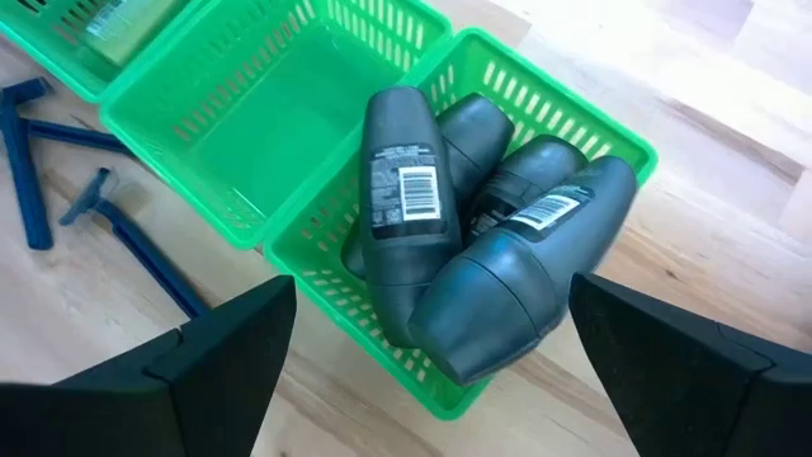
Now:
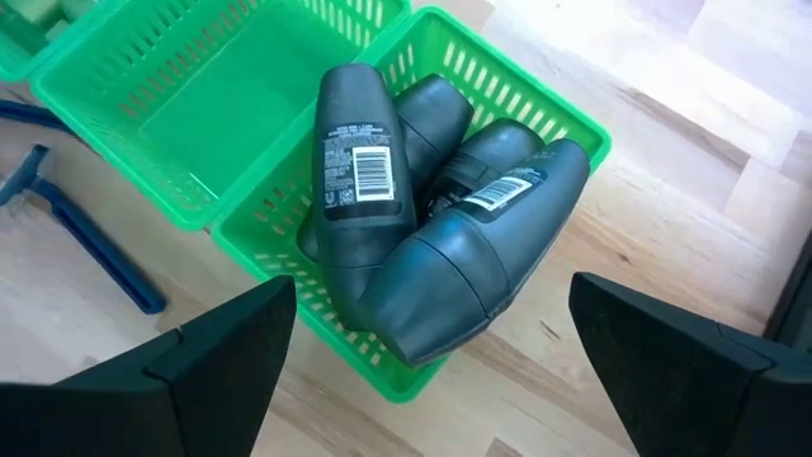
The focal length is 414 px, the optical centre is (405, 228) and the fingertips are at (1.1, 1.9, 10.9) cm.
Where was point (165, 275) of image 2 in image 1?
[213, 289]
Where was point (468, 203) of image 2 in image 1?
[516, 222]
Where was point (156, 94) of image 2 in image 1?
[206, 118]
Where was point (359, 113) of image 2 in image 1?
[405, 134]
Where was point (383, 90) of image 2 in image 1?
[428, 111]
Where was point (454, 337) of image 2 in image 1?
[505, 355]
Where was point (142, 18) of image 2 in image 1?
[198, 47]
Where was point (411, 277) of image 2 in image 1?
[461, 295]
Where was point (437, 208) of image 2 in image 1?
[480, 226]
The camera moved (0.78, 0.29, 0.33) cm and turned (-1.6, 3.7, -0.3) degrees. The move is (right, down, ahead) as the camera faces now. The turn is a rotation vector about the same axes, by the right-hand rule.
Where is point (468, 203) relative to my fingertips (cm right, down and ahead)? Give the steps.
Same point in image 1: (516, 222)
Lens distortion: small
With the camera's turn undone = (516, 222) rotated by (1.6, -3.7, 0.3) degrees = (488, 211)
Disparity in x = 488 - 468 = 20 px
Pixels from centre = 488 - 405 = 83 px
Depth = (focal length * move right - pixels from centre * move ahead) / disparity = (414 * 0.78 - 83 * 0.33) / 20 = (322.92 - 27.39) / 20 = 295.53 / 20 = 14.8 cm
Right of the camera = (x - centre x) * depth / focal length = (468 - 405) * 14.8 / 414 = 2.3 cm
Down from the camera = (y - centre y) * depth / focal length = (203 - 228) * 14.8 / 414 = -0.9 cm
Offset = (right, down, depth) - fingertips = (2.3, -0.9, 14.8) - (1.1, 1.9, 10.9) = (1.2, -2.8, 3.9) cm
Is that point where the fingertips would close? no
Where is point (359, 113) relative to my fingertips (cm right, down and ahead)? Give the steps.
Same point in image 1: (405, 134)
Lens distortion: small
With the camera's turn undone = (405, 134) rotated by (1.6, -3.7, 0.3) degrees = (379, 121)
Disparity in x = 379 - 359 = 20 px
Pixels from centre = 379 - 405 = -26 px
Depth = (focal length * move right - pixels from centre * move ahead) / disparity = (414 * 0.78 - (-26) * 0.33) / 20 = (322.92 - (-8.58)) / 20 = 331.5 / 20 = 16.6 cm
Right of the camera = (x - centre x) * depth / focal length = (359 - 405) * 16.6 / 414 = -1.8 cm
Down from the camera = (y - centre y) * depth / focal length = (113 - 228) * 16.6 / 414 = -4.6 cm
Offset = (right, down, depth) - fingertips = (-1.8, -4.6, 16.6) - (1.1, 1.9, 10.9) = (-2.9, -6.5, 5.7) cm
Is that point where the fingertips would close? no
